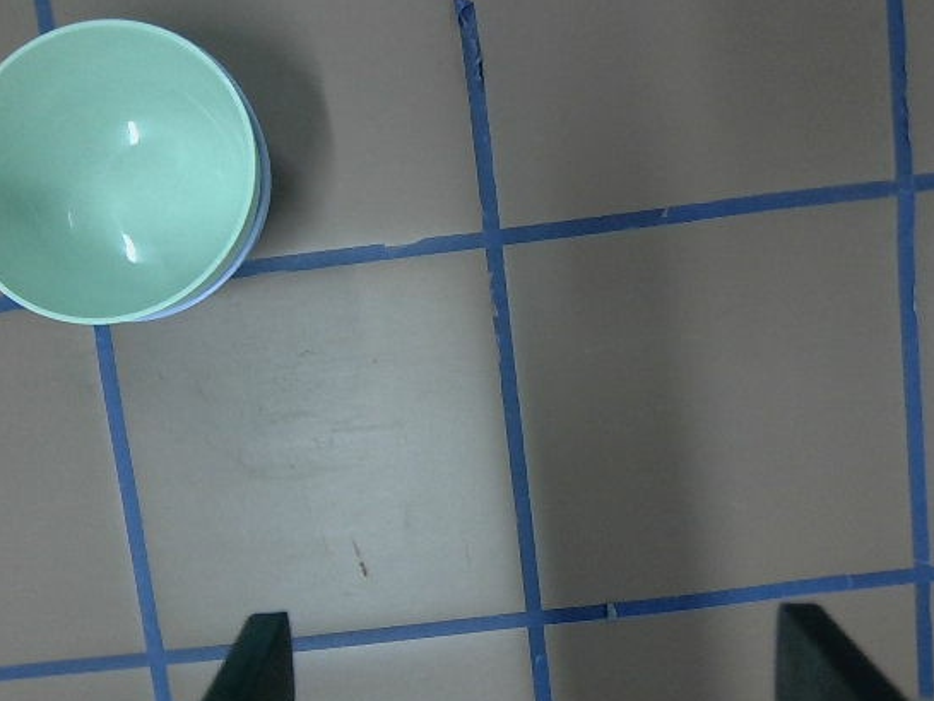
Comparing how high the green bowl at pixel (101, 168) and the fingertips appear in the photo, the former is higher.
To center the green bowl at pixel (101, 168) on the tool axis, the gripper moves 220 millimeters to the left and 122 millimeters up.
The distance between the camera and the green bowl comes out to 447 millimeters.
